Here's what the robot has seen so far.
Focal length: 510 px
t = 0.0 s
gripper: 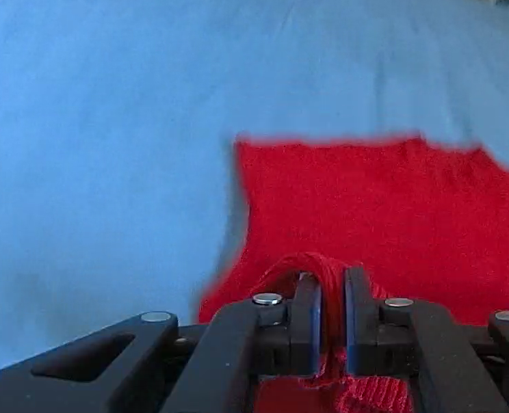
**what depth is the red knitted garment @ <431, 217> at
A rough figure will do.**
45 centimeters.

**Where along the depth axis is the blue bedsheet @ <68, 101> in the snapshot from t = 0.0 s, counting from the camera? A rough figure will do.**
47 centimeters.

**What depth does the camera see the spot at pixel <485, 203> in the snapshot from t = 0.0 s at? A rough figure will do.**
47 centimeters.

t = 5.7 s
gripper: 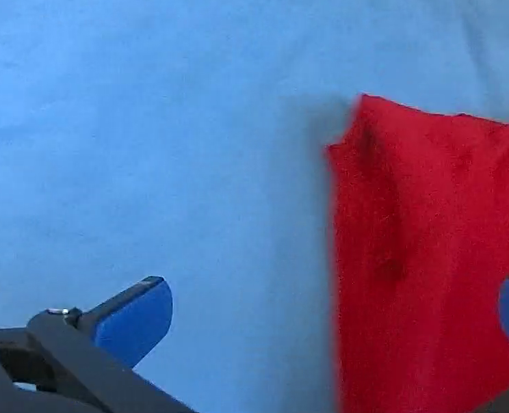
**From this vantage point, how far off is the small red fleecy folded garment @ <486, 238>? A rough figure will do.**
28 centimeters.

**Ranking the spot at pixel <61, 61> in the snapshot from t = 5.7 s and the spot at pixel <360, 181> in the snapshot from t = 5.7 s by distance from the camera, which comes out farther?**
The spot at pixel <61, 61> in the snapshot from t = 5.7 s.

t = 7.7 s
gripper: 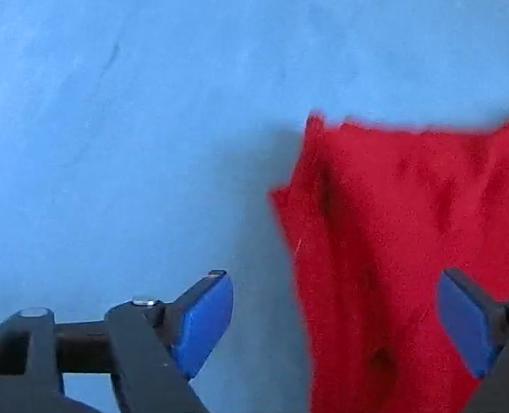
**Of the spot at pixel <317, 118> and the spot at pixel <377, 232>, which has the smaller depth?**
The spot at pixel <377, 232>.

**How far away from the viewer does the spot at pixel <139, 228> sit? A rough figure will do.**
25 centimeters.

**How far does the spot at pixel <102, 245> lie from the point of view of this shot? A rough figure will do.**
25 centimeters.

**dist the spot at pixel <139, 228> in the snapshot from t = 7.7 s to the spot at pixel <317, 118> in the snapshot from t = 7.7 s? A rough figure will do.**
11 centimeters.

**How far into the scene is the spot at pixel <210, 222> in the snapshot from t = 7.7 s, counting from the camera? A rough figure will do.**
26 centimeters.

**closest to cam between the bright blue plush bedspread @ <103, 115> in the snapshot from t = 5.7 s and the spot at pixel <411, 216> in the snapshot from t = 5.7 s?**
The spot at pixel <411, 216> in the snapshot from t = 5.7 s.

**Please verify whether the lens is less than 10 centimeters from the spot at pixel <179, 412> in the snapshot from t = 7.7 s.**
Yep.

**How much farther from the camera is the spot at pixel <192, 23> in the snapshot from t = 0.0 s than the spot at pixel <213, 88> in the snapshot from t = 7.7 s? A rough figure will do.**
32 centimeters.

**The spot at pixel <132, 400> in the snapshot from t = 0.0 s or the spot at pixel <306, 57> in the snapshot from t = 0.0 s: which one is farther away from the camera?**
The spot at pixel <306, 57> in the snapshot from t = 0.0 s.

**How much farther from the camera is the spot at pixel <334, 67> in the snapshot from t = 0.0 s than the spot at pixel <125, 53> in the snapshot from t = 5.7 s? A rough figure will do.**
26 centimeters.

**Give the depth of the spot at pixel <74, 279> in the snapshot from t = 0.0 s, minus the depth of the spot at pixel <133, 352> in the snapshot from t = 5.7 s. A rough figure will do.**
21 centimeters.

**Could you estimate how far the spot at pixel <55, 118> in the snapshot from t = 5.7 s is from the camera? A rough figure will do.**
32 centimeters.

